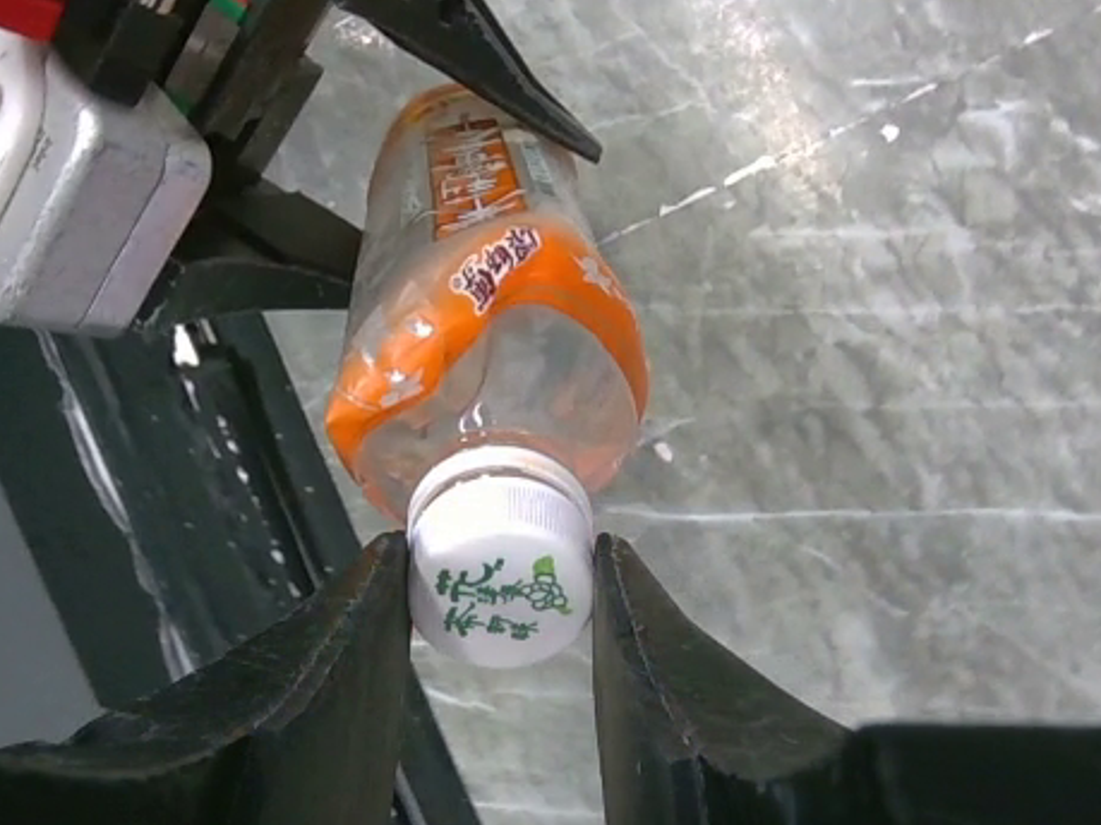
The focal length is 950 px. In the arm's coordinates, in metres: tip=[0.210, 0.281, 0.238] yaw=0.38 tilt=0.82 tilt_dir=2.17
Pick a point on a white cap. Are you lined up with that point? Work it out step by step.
White cap: at (502, 531)
Spot straight below the gripper: (499, 559)
Error right in the image ≈ 0.003 m
Error up in the image ≈ 0.007 m
Image right, in the arm's axes = (cos(yaw), sin(yaw)) = (cos(0.38), sin(0.38)) = (0.929, 0.371)
Image up, in the arm's axes = (-sin(yaw), cos(yaw)) = (-0.371, 0.929)
Move = error right * image right + error up * image up = 0.003 * (0.929, 0.371) + 0.007 * (-0.371, 0.929) = (0.000, 0.008) m
Goal = tip + move = (0.210, 0.281) + (0.000, 0.008) = (0.210, 0.289) m
Length of the move = sqrt(0.000^2 + 0.008^2) = 0.008 m
Lined up (within 0.02 m)? 0.008 < 0.02, so yes
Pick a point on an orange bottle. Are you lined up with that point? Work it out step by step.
Orange bottle: at (492, 389)
Spot straight below the gripper: (499, 559)
Error right in the image ≈ -0.010 m
Error up in the image ≈ 0.027 m
Image right, in the arm's axes = (cos(yaw), sin(yaw)) = (cos(0.38), sin(0.38)) = (0.929, 0.371)
Image up, in the arm's axes = (-sin(yaw), cos(yaw)) = (-0.371, 0.929)
Move = error right * image right + error up * image up = -0.010 * (0.929, 0.371) + 0.027 * (-0.371, 0.929) = (-0.019, 0.021) m
Goal = tip + move = (0.210, 0.281) + (-0.019, 0.021) = (0.191, 0.302) m
Length of the move = sqrt((-0.019)^2 + 0.021^2) = 0.028 m
Lined up (within 0.02 m)? 0.028 >= 0.02, so no
